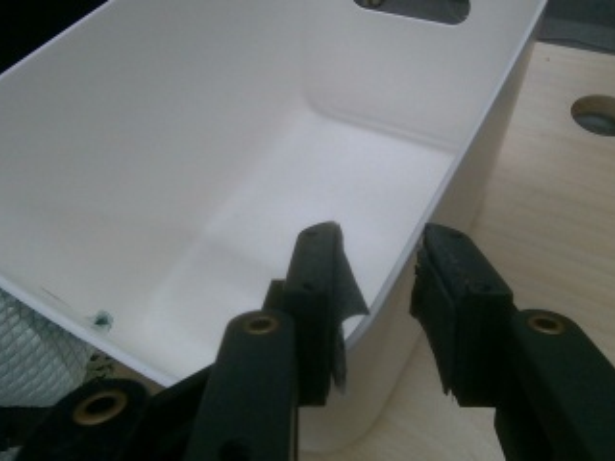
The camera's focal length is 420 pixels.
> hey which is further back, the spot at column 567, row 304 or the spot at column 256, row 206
The spot at column 256, row 206.
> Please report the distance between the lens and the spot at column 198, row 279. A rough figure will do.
0.28 m.
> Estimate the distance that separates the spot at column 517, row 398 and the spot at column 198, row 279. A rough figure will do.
0.24 m.
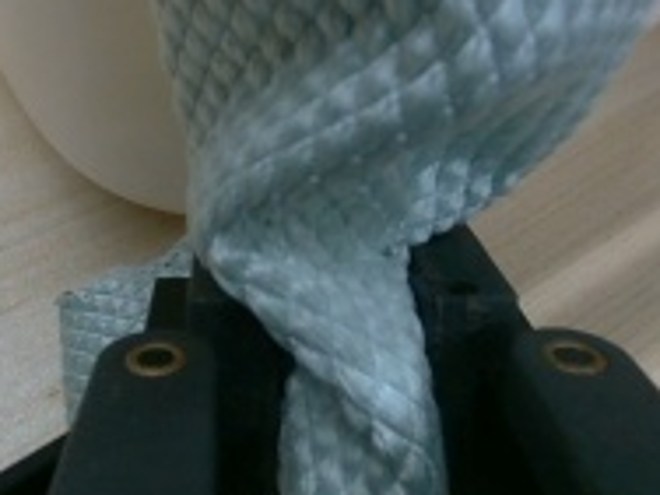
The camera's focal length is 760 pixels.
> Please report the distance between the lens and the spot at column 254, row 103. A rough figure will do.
0.07 m.
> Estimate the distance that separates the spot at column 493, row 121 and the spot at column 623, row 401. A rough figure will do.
0.03 m.
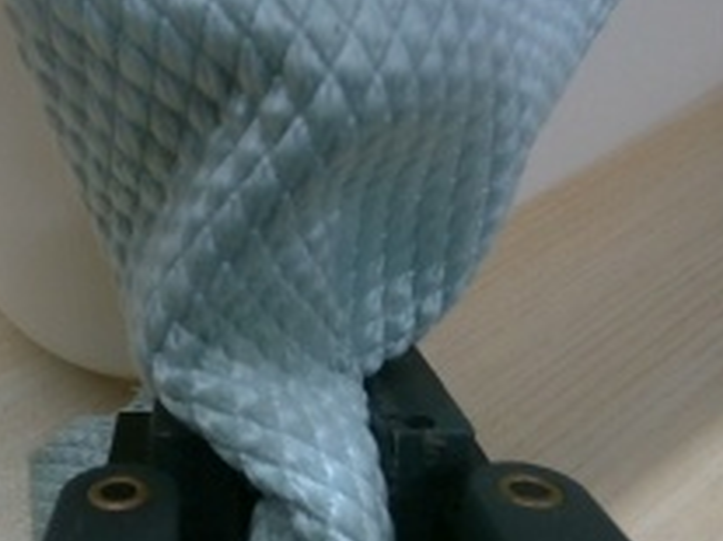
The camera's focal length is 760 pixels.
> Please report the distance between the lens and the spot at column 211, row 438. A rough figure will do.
0.07 m.
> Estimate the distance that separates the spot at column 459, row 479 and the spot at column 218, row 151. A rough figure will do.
0.04 m.
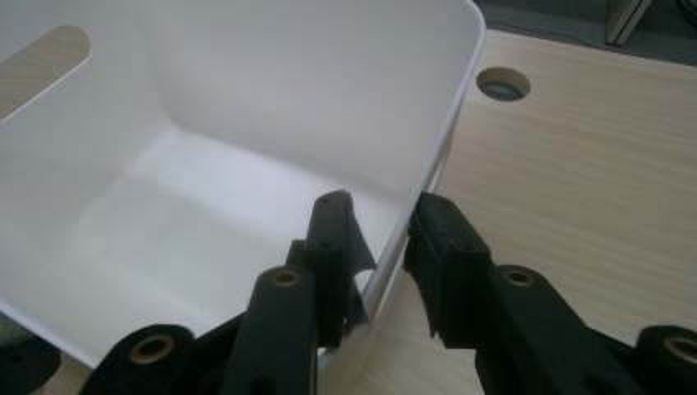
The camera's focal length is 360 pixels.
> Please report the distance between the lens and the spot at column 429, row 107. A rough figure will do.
0.21 m.
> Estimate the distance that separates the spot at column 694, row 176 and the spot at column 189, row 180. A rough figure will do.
0.39 m.
